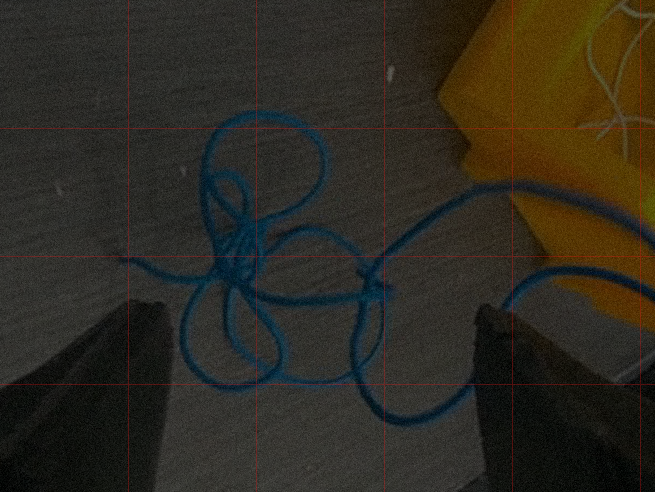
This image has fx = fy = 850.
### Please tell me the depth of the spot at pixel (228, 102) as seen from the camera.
Its depth is about 0.221 m.

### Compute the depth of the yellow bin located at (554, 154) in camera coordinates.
The camera is 0.242 m from the yellow bin located at (554, 154).

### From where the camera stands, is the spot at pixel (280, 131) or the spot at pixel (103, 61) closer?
Should be the spot at pixel (103, 61).

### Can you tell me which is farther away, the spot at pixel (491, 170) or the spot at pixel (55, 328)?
The spot at pixel (491, 170), by depth.

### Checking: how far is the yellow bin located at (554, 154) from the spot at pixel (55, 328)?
Somewhere around 0.143 m.

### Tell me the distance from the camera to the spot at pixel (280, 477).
Looks like 0.284 m.

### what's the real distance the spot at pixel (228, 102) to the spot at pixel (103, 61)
Roughly 0.039 m.

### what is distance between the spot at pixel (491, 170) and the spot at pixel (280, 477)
I'd say 0.125 m.

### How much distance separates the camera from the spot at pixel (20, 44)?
Close to 0.177 m.

